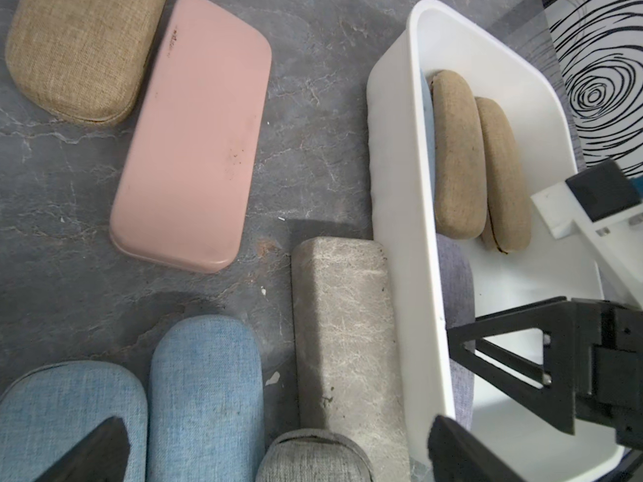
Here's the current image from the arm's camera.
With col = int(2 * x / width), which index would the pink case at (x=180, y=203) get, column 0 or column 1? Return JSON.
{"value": "column 0"}

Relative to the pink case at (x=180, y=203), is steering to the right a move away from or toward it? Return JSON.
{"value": "away from"}

